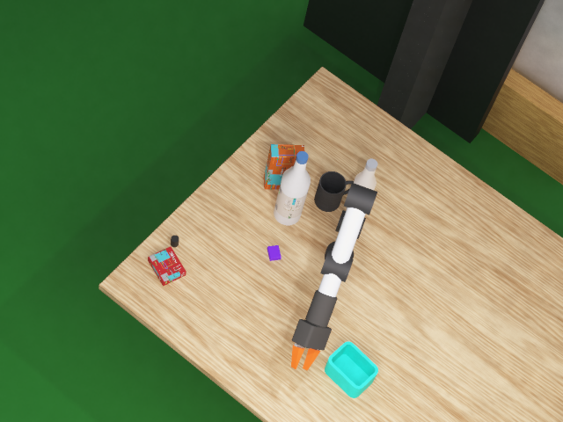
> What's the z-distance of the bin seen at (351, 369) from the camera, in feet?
10.1
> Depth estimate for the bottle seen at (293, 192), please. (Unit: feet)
10.2
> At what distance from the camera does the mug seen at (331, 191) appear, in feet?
11.0
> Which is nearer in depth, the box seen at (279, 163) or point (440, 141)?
box seen at (279, 163)
